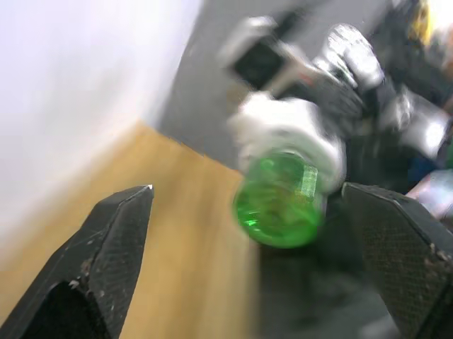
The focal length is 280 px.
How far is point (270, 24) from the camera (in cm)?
21.3
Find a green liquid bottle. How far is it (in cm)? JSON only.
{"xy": [279, 199], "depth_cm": 13.8}
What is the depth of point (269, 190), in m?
0.138
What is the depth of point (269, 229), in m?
0.144
